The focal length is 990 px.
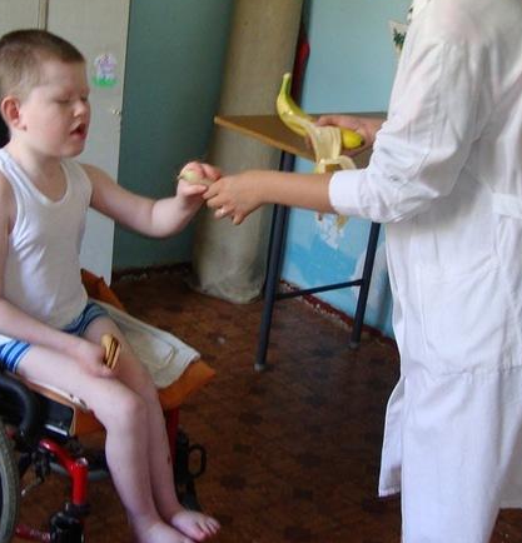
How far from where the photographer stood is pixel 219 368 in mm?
3093

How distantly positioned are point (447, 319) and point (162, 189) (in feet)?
6.99

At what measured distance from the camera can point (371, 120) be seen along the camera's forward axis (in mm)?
2322

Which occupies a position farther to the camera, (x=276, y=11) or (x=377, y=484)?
(x=276, y=11)

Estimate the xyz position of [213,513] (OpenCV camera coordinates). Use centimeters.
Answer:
(-11, 58, 237)

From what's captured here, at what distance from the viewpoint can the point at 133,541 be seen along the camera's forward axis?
7.26 ft

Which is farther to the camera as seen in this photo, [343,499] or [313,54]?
[313,54]

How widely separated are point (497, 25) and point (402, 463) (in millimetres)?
848

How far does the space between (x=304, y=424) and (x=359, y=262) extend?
86 cm

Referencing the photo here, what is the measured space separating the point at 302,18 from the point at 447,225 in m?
2.10

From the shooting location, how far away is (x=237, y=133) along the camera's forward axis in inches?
138

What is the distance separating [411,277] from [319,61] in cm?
197

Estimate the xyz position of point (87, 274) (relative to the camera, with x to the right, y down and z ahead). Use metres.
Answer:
(-0.38, 0.01, 2.13)

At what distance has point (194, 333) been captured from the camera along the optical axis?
333 cm

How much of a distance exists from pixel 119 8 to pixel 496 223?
1663 mm

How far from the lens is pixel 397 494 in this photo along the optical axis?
101 inches

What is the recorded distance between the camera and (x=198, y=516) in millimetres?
2039

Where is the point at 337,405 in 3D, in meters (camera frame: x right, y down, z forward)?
(0.23, 0.40, 2.99)

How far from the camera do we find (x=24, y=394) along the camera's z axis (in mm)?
1745

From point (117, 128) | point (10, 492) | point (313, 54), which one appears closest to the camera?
point (10, 492)

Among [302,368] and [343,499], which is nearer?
[343,499]

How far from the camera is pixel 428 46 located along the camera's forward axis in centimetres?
152

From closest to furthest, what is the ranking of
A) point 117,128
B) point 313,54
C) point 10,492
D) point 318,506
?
point 10,492, point 318,506, point 117,128, point 313,54
